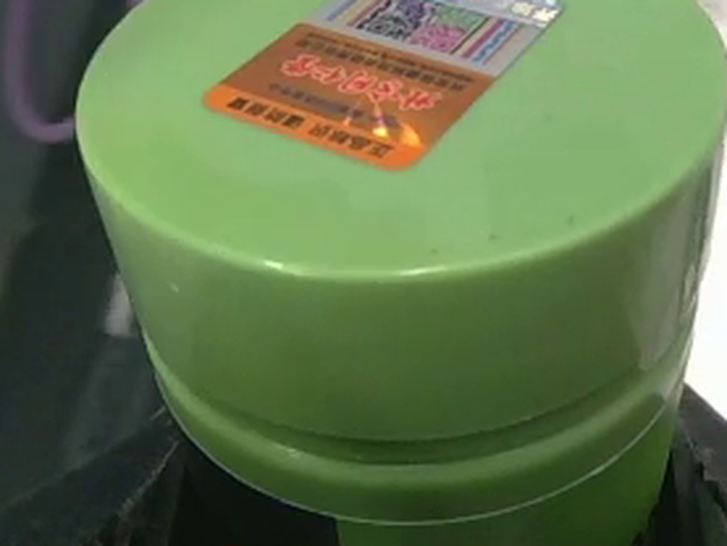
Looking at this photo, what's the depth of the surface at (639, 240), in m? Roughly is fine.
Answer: Close to 0.06 m.
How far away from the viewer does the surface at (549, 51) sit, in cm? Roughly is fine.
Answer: It's roughly 8 cm from the lens.
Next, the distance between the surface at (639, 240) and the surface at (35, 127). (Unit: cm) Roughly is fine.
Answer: That's roughly 44 cm.
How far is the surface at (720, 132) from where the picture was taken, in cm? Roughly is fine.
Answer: About 7 cm.
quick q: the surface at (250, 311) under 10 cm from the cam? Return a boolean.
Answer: True
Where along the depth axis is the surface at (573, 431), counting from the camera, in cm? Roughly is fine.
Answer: Approximately 8 cm.
